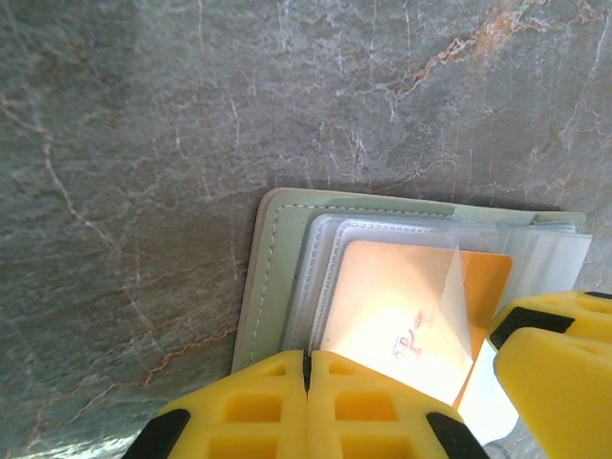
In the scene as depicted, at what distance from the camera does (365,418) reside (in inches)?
2.86

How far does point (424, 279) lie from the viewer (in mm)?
108

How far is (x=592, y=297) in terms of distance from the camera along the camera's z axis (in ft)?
0.395

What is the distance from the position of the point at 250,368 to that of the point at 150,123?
52 mm

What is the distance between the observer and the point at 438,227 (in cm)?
10.6

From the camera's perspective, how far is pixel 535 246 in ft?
0.461

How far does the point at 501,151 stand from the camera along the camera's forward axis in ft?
0.396

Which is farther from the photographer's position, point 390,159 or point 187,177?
point 390,159

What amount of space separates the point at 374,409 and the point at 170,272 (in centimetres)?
4.8

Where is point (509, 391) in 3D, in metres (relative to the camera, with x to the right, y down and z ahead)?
(0.052, 0.041, 0.094)

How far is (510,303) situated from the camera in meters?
0.114

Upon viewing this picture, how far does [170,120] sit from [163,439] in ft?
0.166

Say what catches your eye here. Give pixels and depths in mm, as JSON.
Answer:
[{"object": "table", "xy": [144, 144], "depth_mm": 63}]

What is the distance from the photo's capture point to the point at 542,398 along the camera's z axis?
87mm

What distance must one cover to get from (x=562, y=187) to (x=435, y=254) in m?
0.087

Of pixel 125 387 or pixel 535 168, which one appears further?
pixel 535 168

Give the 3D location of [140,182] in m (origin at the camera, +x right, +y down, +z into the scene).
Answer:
(-0.028, -0.008, 0.064)

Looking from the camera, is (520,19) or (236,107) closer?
(236,107)
